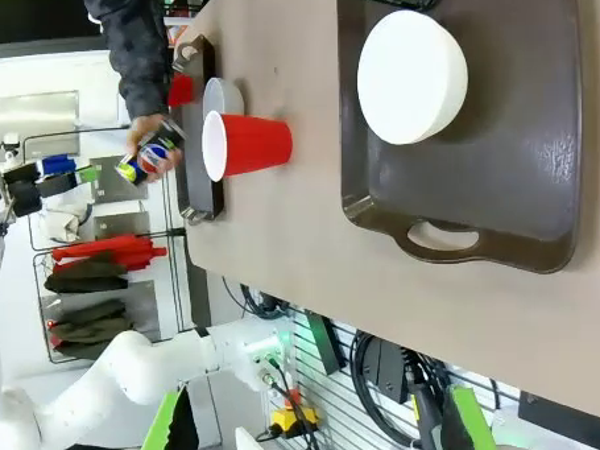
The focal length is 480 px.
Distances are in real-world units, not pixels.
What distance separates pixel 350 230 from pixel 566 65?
1.089 ft

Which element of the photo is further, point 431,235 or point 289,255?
point 289,255

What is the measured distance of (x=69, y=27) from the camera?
4058mm

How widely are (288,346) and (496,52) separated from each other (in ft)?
2.813

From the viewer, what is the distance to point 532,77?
0.324 metres

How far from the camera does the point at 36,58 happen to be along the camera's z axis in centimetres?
393.4

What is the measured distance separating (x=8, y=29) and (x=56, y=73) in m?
0.728

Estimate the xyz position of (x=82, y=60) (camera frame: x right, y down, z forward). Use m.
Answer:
(-2.082, -1.616, 4.114)

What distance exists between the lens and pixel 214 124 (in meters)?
0.654

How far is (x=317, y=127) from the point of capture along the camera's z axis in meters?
0.616

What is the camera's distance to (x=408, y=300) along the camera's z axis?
49.1 centimetres

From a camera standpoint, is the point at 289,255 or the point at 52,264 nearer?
the point at 289,255

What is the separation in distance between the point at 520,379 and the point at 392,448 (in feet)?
1.620

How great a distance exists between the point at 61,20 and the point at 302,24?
4.483 meters

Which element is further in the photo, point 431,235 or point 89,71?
point 89,71

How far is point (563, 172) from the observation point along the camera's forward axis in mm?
312

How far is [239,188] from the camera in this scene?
2.917ft

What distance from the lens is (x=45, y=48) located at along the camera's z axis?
13.085 ft

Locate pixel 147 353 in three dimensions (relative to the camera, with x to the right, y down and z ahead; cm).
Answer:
(-33.1, 27.0, 96.8)

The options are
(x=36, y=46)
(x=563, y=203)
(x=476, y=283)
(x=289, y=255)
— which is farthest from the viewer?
(x=36, y=46)

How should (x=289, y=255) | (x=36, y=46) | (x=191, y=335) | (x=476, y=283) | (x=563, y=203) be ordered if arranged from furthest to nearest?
1. (x=36, y=46)
2. (x=191, y=335)
3. (x=289, y=255)
4. (x=476, y=283)
5. (x=563, y=203)

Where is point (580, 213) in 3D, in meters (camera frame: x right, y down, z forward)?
(0.201, -0.012, 0.303)

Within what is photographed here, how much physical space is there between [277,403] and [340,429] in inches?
7.78
